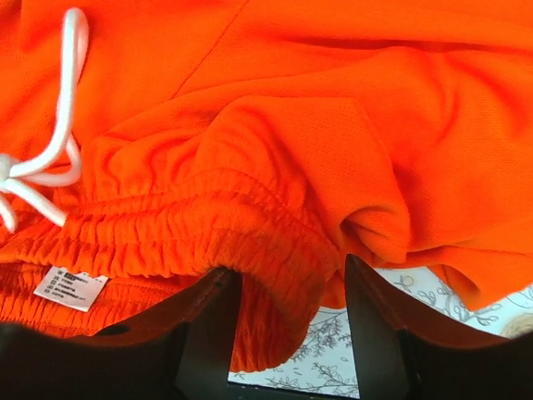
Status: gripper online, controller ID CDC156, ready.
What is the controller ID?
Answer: The controller ID is CDC156.
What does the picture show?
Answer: A dark gripper is reaching for the elastic waist of a bright orange garment with a white drawstring, lying on a patterned surface.
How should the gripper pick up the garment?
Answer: Pinch a fold of fabric gently.
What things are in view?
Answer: An orange garment with a white drawstring and a white label, a white surface with a plant pattern, and two dark gripper fingers.
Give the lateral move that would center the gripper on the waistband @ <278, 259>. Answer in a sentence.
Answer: The lateral shift required before the jaws line up with the waistband @ <278, 259> is 6 millimeters to the left.
